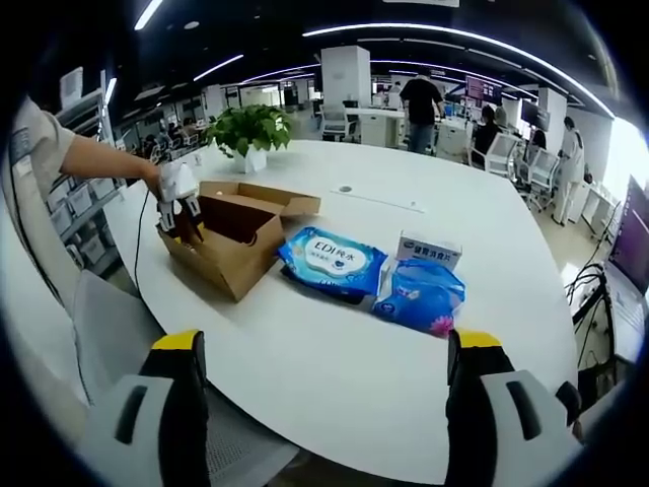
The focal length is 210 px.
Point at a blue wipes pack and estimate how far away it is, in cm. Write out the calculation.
Location: (335, 264)
Edge pixels: (282, 247), (378, 279)
Apparent size = √((378 − 282)² + (279 − 247)²) = 101 px
Actual size ≈ 17.2 cm
Distance from the camera = focal length × actual size ÷ apparent size = 210 × 17.2 ÷ 101 = 35.8 cm
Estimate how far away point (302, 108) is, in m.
5.228
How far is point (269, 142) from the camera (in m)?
0.770
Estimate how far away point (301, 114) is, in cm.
506.7
